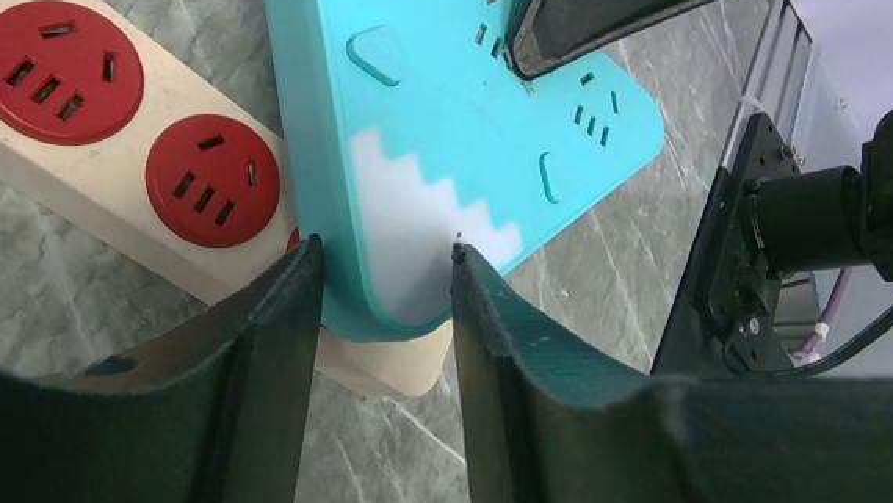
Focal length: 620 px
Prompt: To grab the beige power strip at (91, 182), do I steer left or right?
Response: Left.

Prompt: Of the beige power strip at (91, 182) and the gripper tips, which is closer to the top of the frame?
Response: The beige power strip at (91, 182).

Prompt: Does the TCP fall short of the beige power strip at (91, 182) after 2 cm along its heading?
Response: No.

